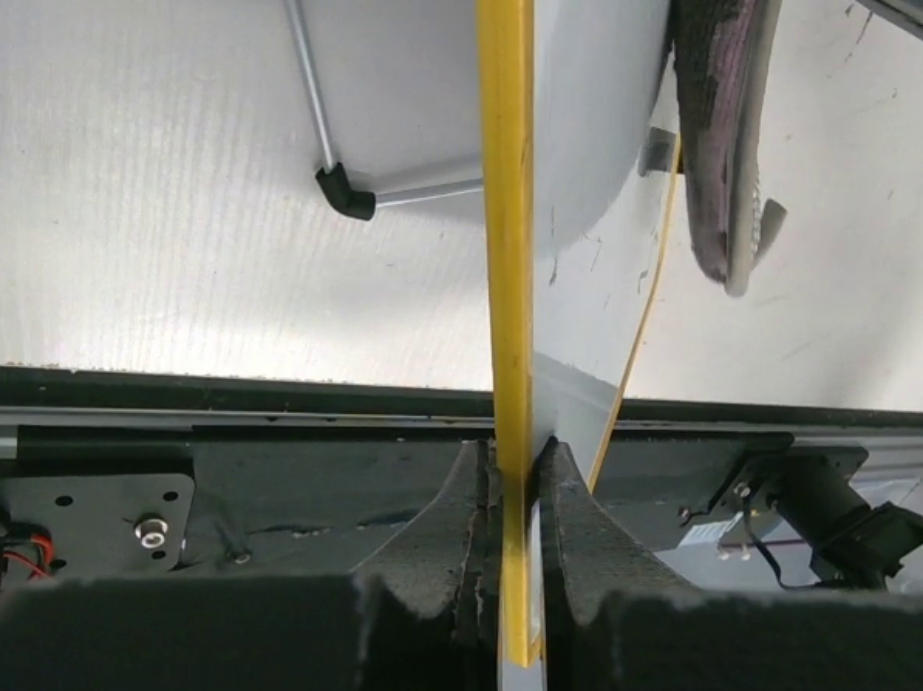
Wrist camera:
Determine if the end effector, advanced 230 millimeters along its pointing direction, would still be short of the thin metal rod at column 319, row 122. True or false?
False

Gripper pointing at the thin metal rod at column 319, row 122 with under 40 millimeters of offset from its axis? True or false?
False

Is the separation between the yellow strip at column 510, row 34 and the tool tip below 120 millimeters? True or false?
True

